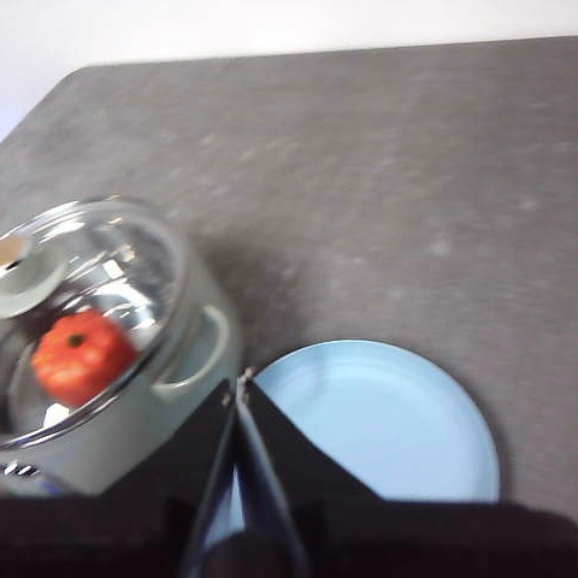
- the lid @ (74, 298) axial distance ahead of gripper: 37.2 centimetres
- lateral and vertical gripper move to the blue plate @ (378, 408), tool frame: 11.2 centimetres to the right, 17.1 centimetres down
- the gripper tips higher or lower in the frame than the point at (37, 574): higher
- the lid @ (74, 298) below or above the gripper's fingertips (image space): above
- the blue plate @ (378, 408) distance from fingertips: 32.2 centimetres
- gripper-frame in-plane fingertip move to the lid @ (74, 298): 15.7 centimetres to the left, 12.8 centimetres down
